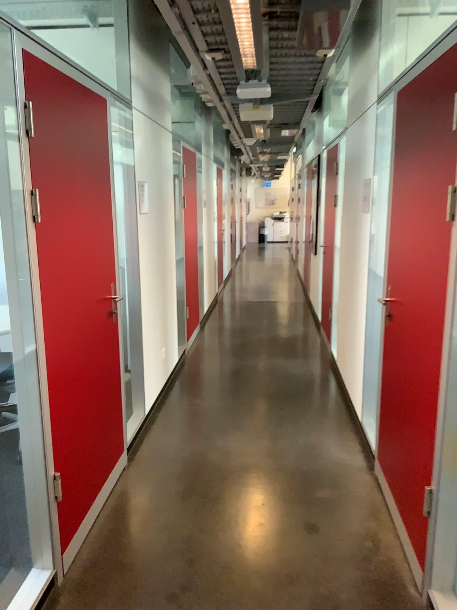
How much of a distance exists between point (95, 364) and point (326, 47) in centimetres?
182

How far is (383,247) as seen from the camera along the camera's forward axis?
109 inches

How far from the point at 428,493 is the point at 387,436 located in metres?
0.71

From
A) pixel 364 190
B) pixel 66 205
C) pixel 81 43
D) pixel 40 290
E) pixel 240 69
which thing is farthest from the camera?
pixel 81 43

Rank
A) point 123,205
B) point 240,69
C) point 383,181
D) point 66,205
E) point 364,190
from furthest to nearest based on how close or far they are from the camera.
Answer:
point 364,190 > point 123,205 > point 383,181 > point 240,69 > point 66,205

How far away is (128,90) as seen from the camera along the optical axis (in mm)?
3166

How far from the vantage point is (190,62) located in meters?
2.83

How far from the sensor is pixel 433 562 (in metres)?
1.93

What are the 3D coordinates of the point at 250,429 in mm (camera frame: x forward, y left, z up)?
(3568, -158, -920)

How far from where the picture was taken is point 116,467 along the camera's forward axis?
292 cm

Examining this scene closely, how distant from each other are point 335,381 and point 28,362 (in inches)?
122

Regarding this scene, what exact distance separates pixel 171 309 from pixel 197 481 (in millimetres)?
1900

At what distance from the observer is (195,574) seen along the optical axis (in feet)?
7.13

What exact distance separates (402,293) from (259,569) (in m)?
1.41

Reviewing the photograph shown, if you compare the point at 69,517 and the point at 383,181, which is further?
the point at 383,181

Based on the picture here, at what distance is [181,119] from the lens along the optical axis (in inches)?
187

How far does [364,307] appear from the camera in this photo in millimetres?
3336

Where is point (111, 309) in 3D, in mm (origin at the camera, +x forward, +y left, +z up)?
(2760, 630, -63)

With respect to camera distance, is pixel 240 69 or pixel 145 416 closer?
pixel 240 69

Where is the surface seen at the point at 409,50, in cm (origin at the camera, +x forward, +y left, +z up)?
(276, -99, 135)

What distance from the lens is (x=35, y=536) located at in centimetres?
206

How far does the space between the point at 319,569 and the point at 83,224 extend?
187 centimetres

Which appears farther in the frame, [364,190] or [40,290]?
[364,190]
